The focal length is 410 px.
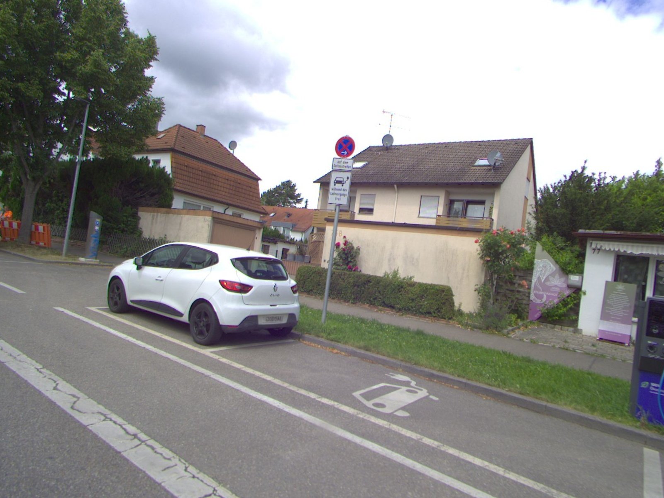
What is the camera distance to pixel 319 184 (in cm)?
2849

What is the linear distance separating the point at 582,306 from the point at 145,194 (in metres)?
20.9

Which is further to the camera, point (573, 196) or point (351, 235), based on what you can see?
point (573, 196)

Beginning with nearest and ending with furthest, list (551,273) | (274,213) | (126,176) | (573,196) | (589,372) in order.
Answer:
(589,372)
(551,273)
(573,196)
(126,176)
(274,213)

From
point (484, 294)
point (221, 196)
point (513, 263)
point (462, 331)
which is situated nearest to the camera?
point (462, 331)

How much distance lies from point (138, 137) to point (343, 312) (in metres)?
16.0

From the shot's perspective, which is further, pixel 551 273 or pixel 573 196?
pixel 573 196

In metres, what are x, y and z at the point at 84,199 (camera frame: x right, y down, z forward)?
(-12.72, -2.42, 22.18)

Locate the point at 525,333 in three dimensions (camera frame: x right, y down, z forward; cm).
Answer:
(471, 198, 963)

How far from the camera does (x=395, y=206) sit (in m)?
24.9

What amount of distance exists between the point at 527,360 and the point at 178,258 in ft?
20.1

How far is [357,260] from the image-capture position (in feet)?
45.0

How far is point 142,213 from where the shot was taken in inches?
849

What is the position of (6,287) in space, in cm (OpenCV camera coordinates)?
(-670, 78, 894)

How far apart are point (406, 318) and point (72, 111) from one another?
61.7ft

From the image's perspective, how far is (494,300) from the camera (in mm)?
10722

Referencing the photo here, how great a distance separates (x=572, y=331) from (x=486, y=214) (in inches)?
501

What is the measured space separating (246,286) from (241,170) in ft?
97.0

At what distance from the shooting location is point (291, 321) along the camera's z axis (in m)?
6.73

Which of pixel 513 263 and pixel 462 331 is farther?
pixel 513 263

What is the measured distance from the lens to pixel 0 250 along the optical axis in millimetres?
16679

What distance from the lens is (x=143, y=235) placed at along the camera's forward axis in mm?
21327

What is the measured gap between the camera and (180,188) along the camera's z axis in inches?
1120
